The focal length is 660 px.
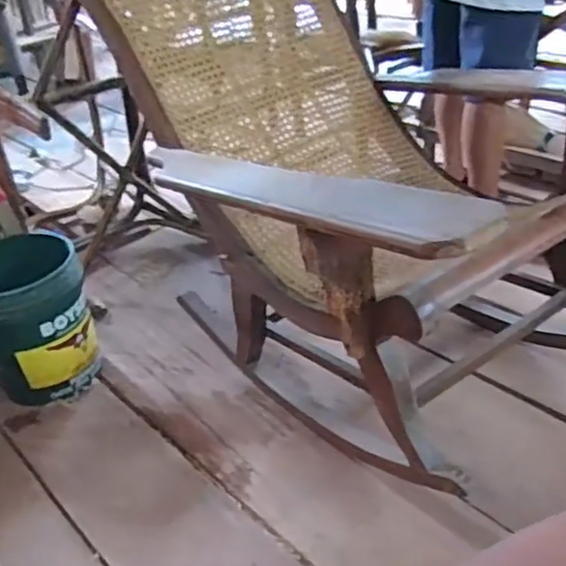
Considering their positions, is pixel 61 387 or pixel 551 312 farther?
pixel 61 387

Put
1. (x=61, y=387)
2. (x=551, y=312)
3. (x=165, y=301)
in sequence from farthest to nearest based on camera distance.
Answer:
1. (x=165, y=301)
2. (x=61, y=387)
3. (x=551, y=312)

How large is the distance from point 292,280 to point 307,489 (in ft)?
1.383

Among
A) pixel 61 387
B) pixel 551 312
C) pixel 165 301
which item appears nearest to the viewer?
pixel 551 312

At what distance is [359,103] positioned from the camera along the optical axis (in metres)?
1.643

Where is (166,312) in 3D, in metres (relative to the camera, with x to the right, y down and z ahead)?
(-0.332, 0.098, 1.935)

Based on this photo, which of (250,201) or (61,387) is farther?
(61,387)

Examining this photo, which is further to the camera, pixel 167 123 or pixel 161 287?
pixel 161 287

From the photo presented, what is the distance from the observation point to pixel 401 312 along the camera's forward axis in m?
1.012

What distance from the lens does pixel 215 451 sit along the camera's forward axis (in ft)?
4.642

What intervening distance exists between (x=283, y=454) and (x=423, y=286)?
21.26 inches

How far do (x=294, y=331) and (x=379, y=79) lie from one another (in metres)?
0.716

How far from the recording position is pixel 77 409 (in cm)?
158.7

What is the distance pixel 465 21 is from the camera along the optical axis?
1693 mm

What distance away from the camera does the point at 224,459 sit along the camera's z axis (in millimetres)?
1392

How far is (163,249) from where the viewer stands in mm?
2193

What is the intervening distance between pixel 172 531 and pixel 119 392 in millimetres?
478

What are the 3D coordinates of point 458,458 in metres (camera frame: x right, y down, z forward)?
(0.399, 0.401, 1.426)

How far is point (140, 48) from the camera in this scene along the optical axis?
147.6 centimetres

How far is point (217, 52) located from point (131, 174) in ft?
1.965

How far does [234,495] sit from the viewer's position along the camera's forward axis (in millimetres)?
1312

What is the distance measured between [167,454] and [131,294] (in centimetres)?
69.1

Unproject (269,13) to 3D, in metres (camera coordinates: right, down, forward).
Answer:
(-0.025, -0.610, 1.606)
